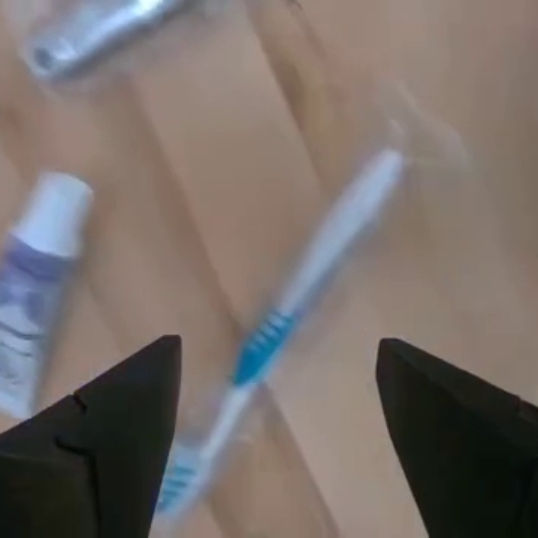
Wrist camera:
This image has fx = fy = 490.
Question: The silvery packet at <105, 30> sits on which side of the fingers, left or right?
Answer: I'd say left.

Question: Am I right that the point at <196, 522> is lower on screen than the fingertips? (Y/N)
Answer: Y.

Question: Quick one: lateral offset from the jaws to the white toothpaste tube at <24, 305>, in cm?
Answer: Maybe 8.2cm to the left.

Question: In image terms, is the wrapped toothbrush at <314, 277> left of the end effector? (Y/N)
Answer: N

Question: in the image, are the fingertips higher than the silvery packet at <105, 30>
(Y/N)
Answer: N.

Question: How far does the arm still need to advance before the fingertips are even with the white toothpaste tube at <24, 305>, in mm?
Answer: The white toothpaste tube at <24, 305> is 49mm ahead.

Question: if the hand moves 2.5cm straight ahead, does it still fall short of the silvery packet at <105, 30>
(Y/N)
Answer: Y

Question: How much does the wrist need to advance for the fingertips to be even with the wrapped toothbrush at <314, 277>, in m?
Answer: 0.051m in the pointing direction.

